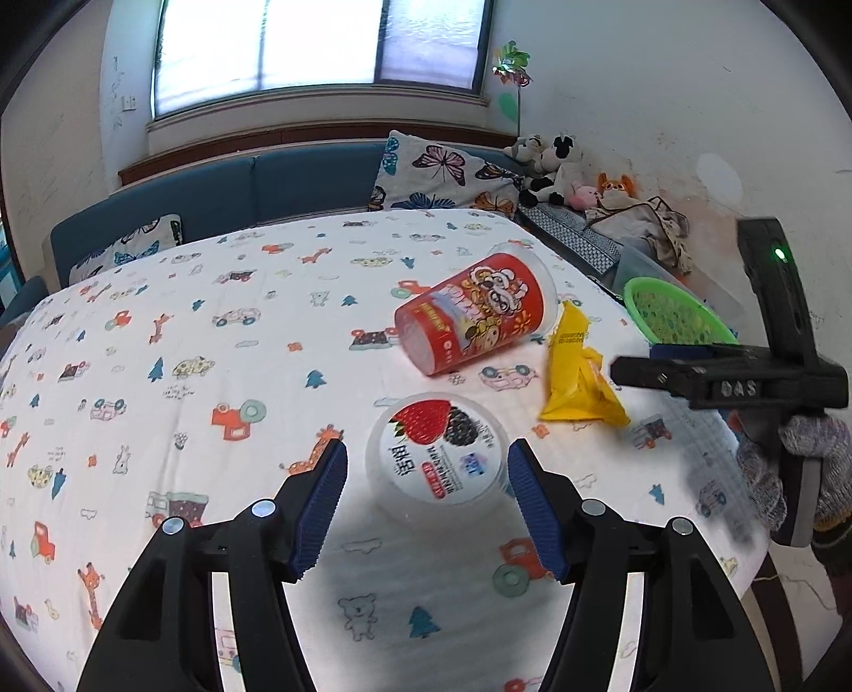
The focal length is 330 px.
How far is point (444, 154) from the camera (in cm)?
106.2
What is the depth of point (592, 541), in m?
0.063
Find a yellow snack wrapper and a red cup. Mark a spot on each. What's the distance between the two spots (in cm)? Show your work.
Yellow snack wrapper: at (581, 395), depth ~ 22.6 cm
Red cup: at (501, 298), depth ~ 23.8 cm
Difference across the image ~ 9.4 cm
Depth difference = 23.8 - 22.6 = 1.2 cm
Straight-line distance = sqrt(difference across the image**2 + depth difference**2) = sqrt(9.4**2 + 1.2**2) = 9.5 cm
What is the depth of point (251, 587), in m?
0.047
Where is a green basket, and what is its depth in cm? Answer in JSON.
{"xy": [661, 309], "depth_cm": 48.4}
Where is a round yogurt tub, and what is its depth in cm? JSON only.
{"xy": [436, 450], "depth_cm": 19.2}
